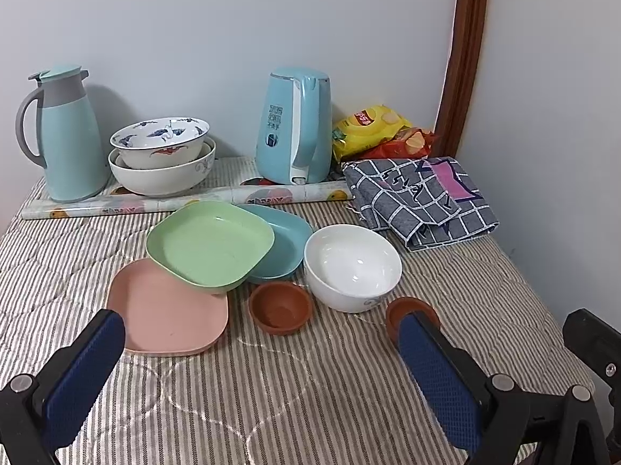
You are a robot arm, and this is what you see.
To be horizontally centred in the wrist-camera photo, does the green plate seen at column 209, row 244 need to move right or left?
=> right
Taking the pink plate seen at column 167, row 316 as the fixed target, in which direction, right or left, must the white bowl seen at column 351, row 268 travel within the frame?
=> left
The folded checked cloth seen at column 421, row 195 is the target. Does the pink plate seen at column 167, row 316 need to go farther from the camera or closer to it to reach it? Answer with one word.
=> farther
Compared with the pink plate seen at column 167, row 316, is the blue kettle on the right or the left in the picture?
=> right
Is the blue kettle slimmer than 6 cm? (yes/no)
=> no
